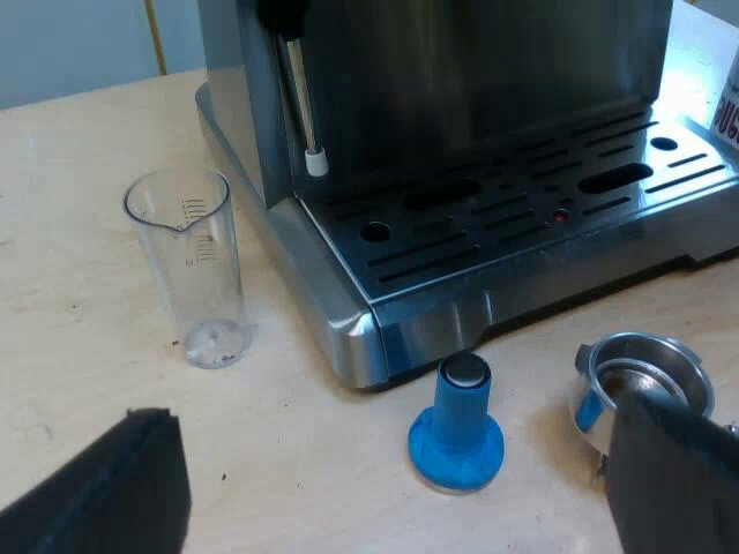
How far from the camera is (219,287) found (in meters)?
0.380

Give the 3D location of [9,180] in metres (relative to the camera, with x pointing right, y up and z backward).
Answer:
(-0.295, 0.091, -0.563)

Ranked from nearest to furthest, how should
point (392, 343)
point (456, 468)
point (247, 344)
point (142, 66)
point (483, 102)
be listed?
point (456, 468), point (392, 343), point (247, 344), point (483, 102), point (142, 66)

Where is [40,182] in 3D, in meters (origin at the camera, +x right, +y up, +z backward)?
(-0.268, 0.089, -0.560)

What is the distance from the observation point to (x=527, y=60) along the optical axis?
1.529ft

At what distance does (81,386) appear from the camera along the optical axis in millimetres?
413

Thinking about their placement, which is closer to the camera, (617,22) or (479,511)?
(479,511)

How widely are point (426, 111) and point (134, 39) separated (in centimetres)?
54.3

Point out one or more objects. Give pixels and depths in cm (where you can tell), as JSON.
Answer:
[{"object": "blue tamper", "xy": [456, 429], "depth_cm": 34.0}, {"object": "empty clear measuring glass", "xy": [191, 268]}, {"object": "metal holder", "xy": [644, 367], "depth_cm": 35.7}, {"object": "steam wand", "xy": [306, 104], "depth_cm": 39.7}]

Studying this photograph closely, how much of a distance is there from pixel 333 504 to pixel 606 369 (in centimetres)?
15.4

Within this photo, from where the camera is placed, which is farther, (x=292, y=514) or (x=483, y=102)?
(x=483, y=102)

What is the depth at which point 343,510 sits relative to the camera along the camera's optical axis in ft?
1.159

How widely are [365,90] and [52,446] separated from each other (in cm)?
27.0

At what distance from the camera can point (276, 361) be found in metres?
0.424

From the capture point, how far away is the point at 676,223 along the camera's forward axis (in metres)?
0.438

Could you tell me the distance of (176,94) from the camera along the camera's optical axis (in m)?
0.663

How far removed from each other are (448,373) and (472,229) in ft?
0.414

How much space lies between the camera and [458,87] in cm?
45.6
